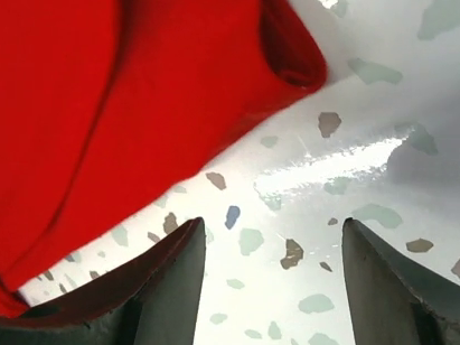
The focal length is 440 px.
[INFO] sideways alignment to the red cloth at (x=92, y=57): left 8.5 cm
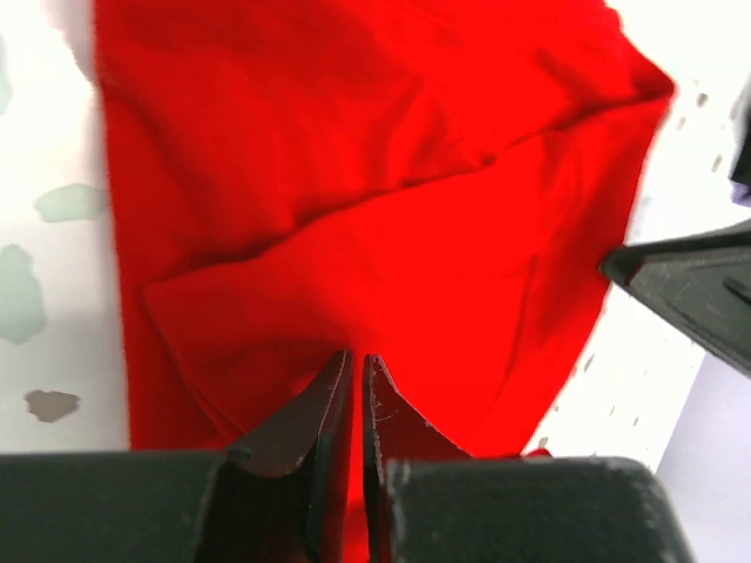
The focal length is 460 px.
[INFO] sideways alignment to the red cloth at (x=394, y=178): right 1.2 cm
